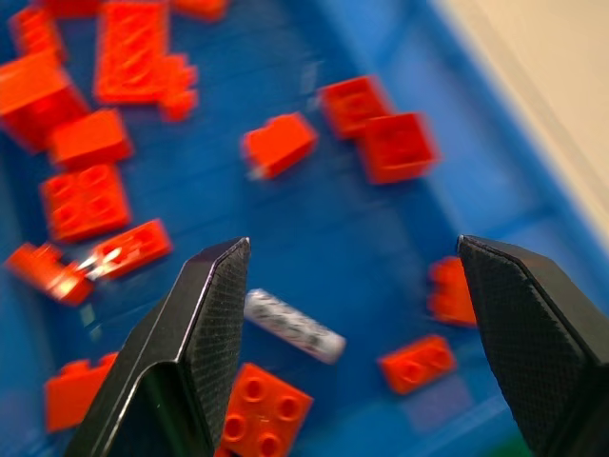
If the arm must stay on the far side of the battery at (x=265, y=309) from the orange brick at (x=415, y=366), which side of the battery at (x=265, y=309) should it be on, left or right?
left
If the robot shifts sideways to the camera's left, does it go away from or toward the orange brick at (x=415, y=366)?
away from
